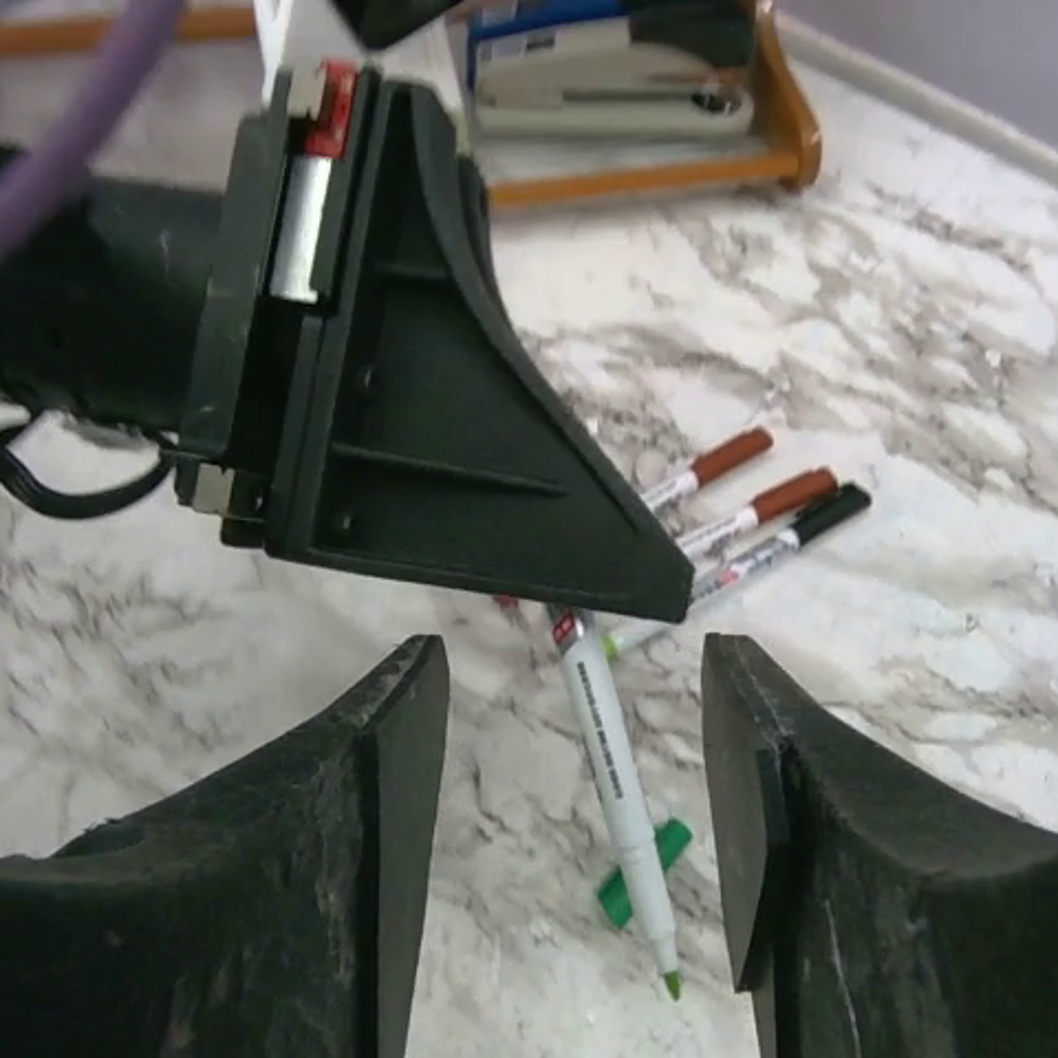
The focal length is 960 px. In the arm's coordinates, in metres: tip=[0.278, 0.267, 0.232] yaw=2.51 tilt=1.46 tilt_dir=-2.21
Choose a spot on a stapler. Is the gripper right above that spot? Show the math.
Stapler: at (585, 67)
Where the gripper would land: (571, 935)
Offset right in the image ≈ -0.001 m
Offset up in the image ≈ 0.409 m
Image right, in the arm's axes = (cos(yaw), sin(yaw)) = (cos(2.51), sin(2.51)) = (-0.807, 0.590)
Image up, in the arm's axes = (-sin(yaw), cos(yaw)) = (-0.590, -0.807)
Move = offset right × image right + offset up × image up = -0.001 × (-0.807, 0.590) + 0.409 × (-0.590, -0.807) = (-0.241, -0.331) m
Target = tip + move = (0.278, 0.267) + (-0.241, -0.331) = (0.037, -0.064) m
Length of the move = √((-0.241)² + (-0.331)²) = 0.409 m
Lined up (within 0.02 m)? 0.409 ≥ 0.02, so no
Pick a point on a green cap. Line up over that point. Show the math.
Green cap: at (671, 836)
Where the gripper would land: (571, 935)
Offset right in the image ≈ 0.035 m
Offset up in the image ≈ 0.030 m
Image right, in the arm's axes = (cos(yaw), sin(yaw)) = (cos(2.51), sin(2.51)) = (-0.807, 0.590)
Image up, in the arm's axes = (-sin(yaw), cos(yaw)) = (-0.590, -0.807)
Move = offset right × image right + offset up × image up = 0.035 × (-0.807, 0.590) + 0.030 × (-0.590, -0.807) = (-0.046, -0.004) m
Target = tip + move = (0.278, 0.267) + (-0.046, -0.004) = (0.232, 0.263) m
Length of the move = √((-0.046)² + (-0.004)²) = 0.046 m
Lined up to begin with (within 0.02 m)? 0.046 ≥ 0.02, so no
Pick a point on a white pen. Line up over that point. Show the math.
White pen: at (812, 483)
Where the gripper would land: (571, 935)
Offset right in the image ≈ 0.102 m
Offset up in the image ≈ 0.181 m
Image right, in the arm's axes = (cos(yaw), sin(yaw)) = (cos(2.51), sin(2.51)) = (-0.807, 0.590)
Image up, in the arm's axes = (-sin(yaw), cos(yaw)) = (-0.590, -0.807)
Move = offset right × image right + offset up × image up = 0.102 × (-0.807, 0.590) + 0.181 × (-0.590, -0.807) = (-0.189, -0.086) m
Target = tip + move = (0.278, 0.267) + (-0.189, -0.086) = (0.089, 0.181) m
Length of the move = √((-0.189)² + (-0.086)²) = 0.208 m
Lined up to begin with (within 0.02 m)? 0.208 ≥ 0.02, so no
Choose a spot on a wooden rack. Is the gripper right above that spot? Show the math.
Wooden rack: at (787, 166)
Where the gripper would land: (571, 935)
Offset right in the image ≈ 0.107 m
Offset up in the image ≈ 0.372 m
Image right, in the arm's axes = (cos(yaw), sin(yaw)) = (cos(2.51), sin(2.51)) = (-0.807, 0.590)
Image up, in the arm's axes = (-sin(yaw), cos(yaw)) = (-0.590, -0.807)
Move = offset right × image right + offset up × image up = 0.107 × (-0.807, 0.590) + 0.372 × (-0.590, -0.807) = (-0.306, -0.237) m
Target = tip + move = (0.278, 0.267) + (-0.306, -0.237) = (-0.028, 0.030) m
Length of the move = √((-0.306)² + (-0.237)²) = 0.387 m
Lined up (within 0.02 m)? 0.387 ≥ 0.02, so no
